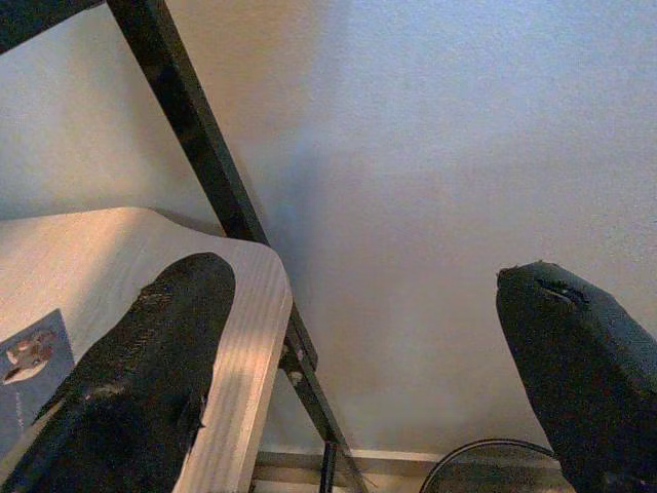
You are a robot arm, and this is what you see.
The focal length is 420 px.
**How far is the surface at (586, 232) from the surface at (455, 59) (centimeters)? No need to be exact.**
~18 centimeters

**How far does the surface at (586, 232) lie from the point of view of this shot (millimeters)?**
Around 332 millimeters.

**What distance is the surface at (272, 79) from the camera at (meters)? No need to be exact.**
0.26 meters or so.

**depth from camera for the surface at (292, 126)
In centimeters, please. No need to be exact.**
Maybe 29 centimeters.

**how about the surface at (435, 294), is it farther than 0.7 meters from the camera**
no

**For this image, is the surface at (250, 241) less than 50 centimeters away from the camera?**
yes

